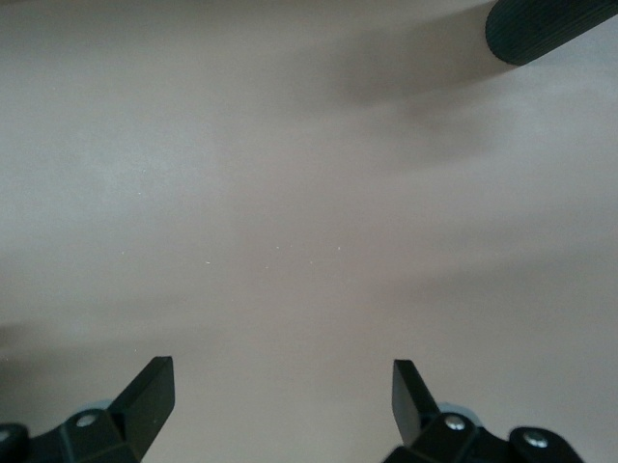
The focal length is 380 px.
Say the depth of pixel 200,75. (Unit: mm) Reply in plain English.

From where the picture was taken, pixel 200,75 is about 525 mm away.

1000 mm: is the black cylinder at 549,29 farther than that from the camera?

no

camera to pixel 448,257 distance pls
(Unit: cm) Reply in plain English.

The camera sees pixel 448,257 at a depth of 56 cm.

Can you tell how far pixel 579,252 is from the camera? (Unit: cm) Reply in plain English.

In camera coordinates, pixel 579,252 has a depth of 56 cm.

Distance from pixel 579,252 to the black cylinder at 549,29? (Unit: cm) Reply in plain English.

distance from the black cylinder at 549,29 to pixel 579,252 is roughly 33 cm

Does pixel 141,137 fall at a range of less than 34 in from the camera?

yes

